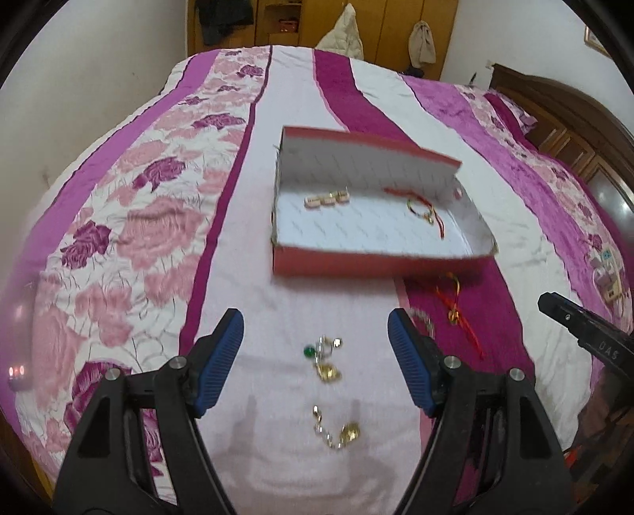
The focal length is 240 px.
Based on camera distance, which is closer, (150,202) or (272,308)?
(272,308)

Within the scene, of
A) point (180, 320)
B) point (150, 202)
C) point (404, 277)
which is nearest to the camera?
point (180, 320)

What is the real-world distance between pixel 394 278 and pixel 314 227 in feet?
0.351

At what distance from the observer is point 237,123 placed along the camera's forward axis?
0.451 m

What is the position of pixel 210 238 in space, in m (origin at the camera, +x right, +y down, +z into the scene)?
(-0.115, -0.016, 0.257)

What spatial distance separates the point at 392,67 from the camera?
1.913m

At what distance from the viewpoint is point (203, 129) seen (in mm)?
414

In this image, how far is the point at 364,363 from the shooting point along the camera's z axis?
192 mm

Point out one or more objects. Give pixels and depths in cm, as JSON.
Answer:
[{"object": "bedspread", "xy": [515, 222], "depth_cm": 36.8}, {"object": "red box", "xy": [369, 264], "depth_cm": 22.3}, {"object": "gold-and-green earring", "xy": [328, 374], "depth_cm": 18.2}]

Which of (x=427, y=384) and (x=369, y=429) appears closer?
(x=427, y=384)

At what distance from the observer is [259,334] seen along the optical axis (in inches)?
7.76

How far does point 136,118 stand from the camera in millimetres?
510

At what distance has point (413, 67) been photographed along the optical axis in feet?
6.025

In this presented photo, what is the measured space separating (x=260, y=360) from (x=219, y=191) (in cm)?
21.8

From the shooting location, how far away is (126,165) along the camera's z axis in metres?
0.328

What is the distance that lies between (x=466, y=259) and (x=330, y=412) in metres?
0.207

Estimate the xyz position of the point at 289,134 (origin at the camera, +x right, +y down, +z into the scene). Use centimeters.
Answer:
(-2.8, -14.5, 27.4)

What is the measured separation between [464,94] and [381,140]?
4.284 ft
